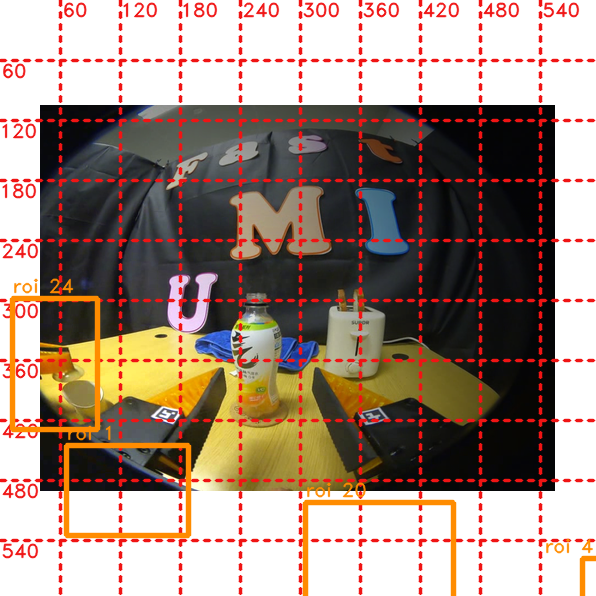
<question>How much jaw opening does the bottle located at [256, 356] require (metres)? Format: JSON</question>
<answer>{"value_m": 0.057}</answer>
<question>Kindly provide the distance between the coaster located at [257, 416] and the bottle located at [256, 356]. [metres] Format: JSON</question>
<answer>{"value_m": 0.124}</answer>
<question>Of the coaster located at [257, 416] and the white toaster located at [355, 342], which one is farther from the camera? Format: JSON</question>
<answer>{"value": "white toaster"}</answer>
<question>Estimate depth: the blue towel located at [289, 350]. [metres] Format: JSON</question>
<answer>{"value_m": 0.475}</answer>
